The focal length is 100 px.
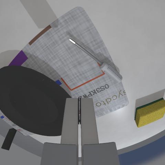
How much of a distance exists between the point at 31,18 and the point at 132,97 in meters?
0.26

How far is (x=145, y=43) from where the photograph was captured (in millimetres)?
135

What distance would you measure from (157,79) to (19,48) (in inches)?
11.63

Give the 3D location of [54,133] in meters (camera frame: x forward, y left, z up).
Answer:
(0.261, 0.088, -0.161)

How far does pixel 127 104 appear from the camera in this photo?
21.2 cm

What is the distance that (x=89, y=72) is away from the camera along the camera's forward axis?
16.8 centimetres

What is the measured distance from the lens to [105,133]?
29.0cm

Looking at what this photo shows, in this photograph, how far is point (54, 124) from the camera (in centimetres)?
24.8

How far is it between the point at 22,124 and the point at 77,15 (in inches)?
13.03

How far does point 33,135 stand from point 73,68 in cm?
34.8

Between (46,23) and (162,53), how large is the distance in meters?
0.22

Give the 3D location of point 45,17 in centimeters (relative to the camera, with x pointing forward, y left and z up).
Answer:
(11.6, 5.7, 9.9)

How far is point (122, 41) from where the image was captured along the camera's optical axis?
0.14 metres

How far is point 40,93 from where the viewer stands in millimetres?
191

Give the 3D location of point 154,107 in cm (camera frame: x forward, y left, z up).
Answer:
(19.5, -18.8, -6.5)

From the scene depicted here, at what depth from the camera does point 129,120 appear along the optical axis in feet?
0.83

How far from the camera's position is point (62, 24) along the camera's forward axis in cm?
12.3

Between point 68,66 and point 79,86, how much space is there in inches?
1.86
